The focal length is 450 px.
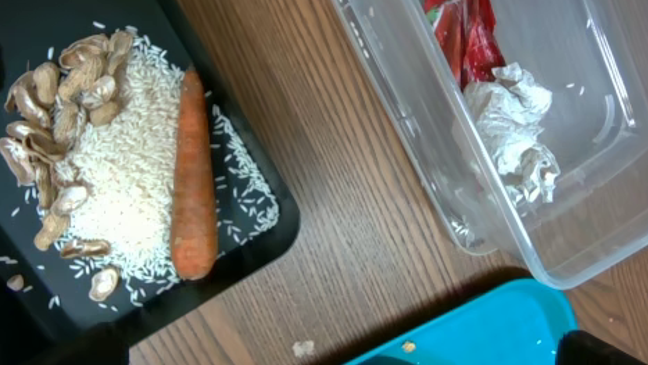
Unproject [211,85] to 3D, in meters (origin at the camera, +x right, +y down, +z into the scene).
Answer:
(-0.071, -0.061, 0.289)

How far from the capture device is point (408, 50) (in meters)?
0.294

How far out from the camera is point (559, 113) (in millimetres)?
336

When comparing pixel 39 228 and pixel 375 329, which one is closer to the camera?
pixel 39 228

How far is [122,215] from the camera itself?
283 mm

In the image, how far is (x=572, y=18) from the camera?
32.9cm

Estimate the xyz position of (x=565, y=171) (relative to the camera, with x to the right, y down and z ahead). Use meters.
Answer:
(0.188, -0.009, 0.343)

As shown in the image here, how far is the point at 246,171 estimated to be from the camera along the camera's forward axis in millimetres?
300

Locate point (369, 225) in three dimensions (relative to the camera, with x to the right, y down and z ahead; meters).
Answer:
(0.033, 0.031, 0.321)

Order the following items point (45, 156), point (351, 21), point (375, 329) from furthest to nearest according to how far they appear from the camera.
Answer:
point (375, 329), point (351, 21), point (45, 156)

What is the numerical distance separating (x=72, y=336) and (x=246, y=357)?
0.364 feet

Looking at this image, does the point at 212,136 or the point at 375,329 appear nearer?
the point at 212,136

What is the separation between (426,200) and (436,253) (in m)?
0.041

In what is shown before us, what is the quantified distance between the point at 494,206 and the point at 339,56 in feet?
0.470

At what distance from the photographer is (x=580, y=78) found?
335mm

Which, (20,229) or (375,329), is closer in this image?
(20,229)

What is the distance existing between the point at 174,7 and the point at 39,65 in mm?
85

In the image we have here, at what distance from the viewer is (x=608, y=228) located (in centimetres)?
25.8

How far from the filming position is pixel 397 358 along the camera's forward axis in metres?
0.332

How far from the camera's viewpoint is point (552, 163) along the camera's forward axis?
29.8 cm

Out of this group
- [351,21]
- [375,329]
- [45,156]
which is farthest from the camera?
[375,329]

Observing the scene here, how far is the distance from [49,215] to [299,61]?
0.595 ft

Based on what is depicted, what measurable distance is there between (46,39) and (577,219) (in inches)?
15.21
